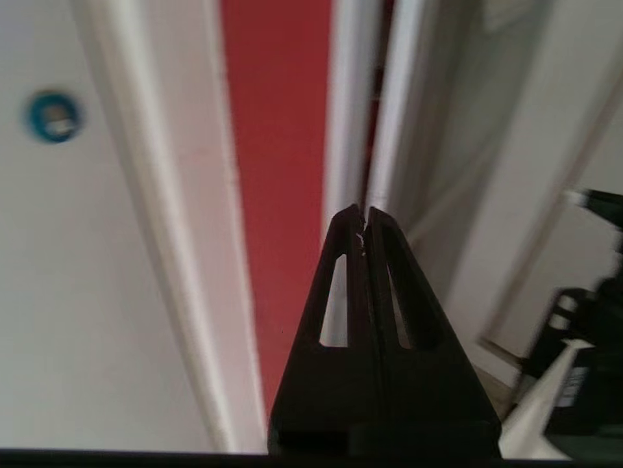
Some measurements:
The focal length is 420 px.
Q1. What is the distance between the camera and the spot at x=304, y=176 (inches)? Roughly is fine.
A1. 19 inches

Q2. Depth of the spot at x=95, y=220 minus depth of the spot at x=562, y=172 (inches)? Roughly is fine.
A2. -20 inches

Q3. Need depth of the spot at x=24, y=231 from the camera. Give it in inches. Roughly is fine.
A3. 17 inches

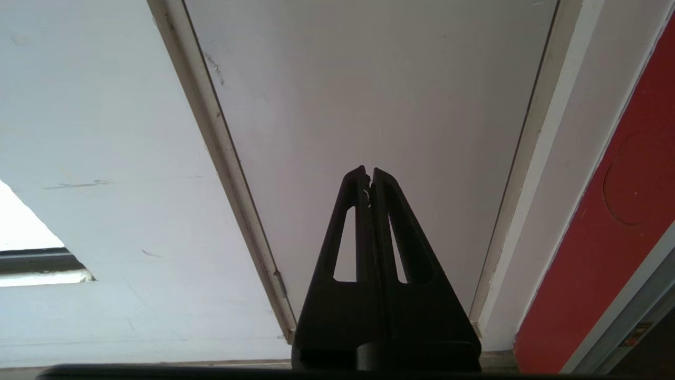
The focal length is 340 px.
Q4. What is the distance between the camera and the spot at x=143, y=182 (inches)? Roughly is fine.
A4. 24 inches

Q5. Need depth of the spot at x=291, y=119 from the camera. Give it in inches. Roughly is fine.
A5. 22 inches

